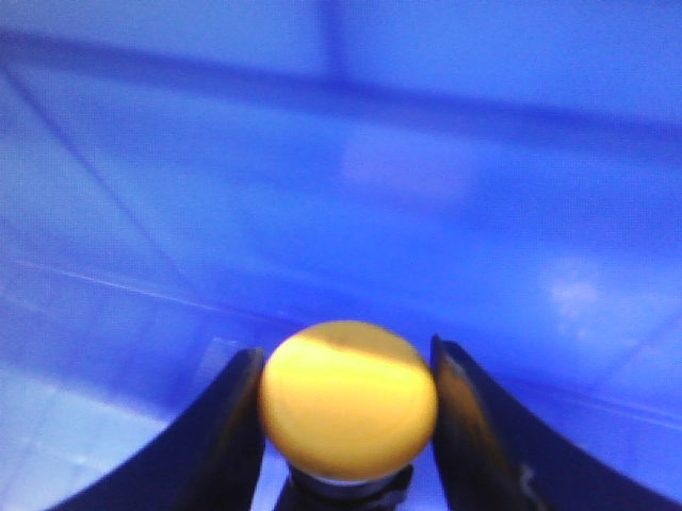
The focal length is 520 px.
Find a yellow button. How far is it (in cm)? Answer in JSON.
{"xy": [348, 404], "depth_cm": 10.2}
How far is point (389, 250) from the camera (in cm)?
12.4
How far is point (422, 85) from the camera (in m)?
0.076
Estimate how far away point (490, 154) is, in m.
0.085
